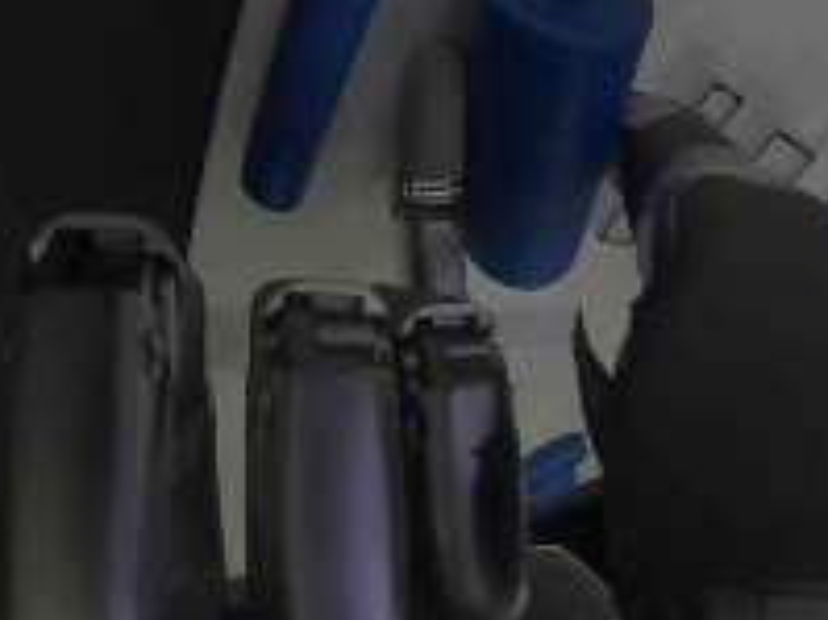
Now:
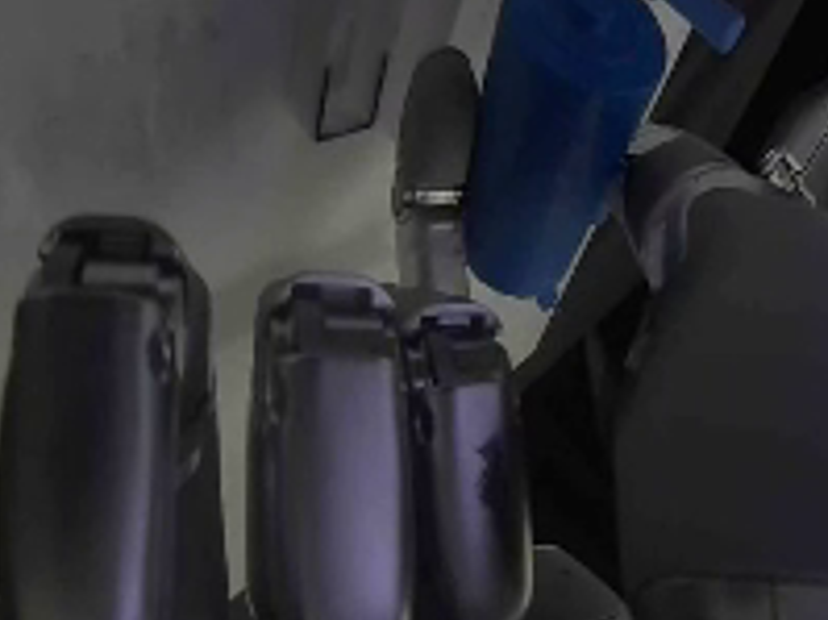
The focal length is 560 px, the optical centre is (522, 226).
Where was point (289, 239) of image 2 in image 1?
[524, 294]
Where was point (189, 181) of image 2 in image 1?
hidden
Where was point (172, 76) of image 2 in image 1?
hidden
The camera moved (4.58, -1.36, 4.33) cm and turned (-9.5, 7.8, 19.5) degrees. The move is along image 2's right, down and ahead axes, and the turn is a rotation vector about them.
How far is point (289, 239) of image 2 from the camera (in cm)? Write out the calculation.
Match in image 1: (524, 294)
Lens distortion: too large to triangulate
Estimated depth ≈ 16.5 cm
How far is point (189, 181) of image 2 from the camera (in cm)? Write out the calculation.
Match in image 1: hidden, so can't triangulate
Estimated depth ≈ 12.5 cm
